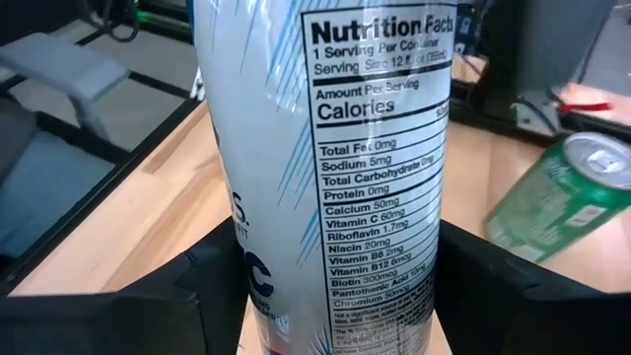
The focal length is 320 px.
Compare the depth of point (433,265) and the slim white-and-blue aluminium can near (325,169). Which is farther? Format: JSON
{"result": "point (433,265)"}
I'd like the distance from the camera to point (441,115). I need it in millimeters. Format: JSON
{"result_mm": 66}
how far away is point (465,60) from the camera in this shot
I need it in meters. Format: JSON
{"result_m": 0.492}
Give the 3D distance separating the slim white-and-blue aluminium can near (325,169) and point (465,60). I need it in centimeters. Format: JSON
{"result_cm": 52.0}
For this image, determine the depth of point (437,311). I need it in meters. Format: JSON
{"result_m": 0.092}
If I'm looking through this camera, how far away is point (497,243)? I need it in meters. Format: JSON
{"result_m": 0.307}
